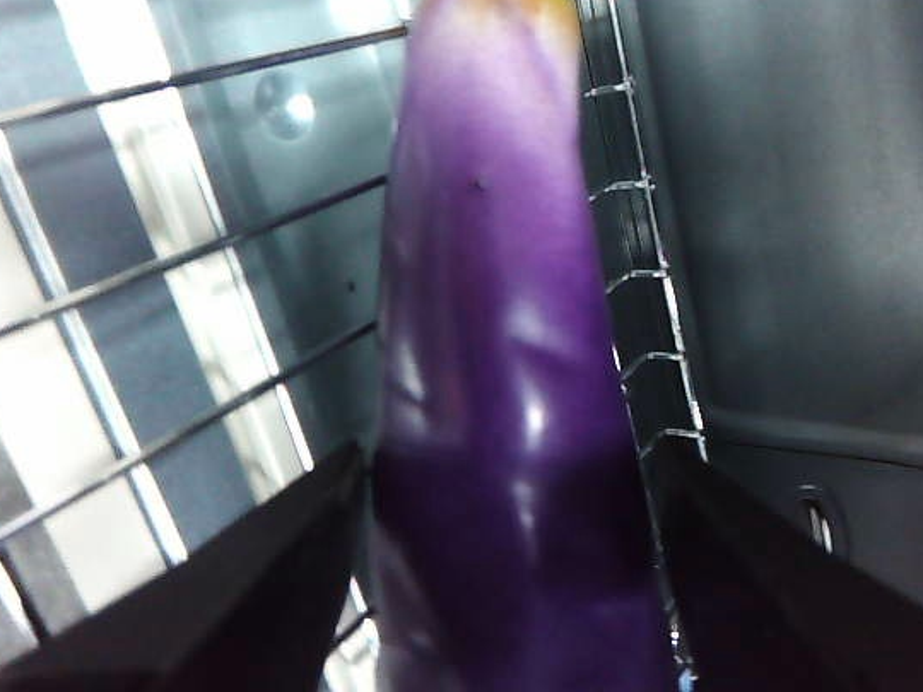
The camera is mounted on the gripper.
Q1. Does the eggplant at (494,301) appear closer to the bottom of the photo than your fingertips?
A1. no

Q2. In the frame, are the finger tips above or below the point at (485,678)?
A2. above

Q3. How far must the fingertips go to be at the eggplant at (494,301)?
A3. 1.4in

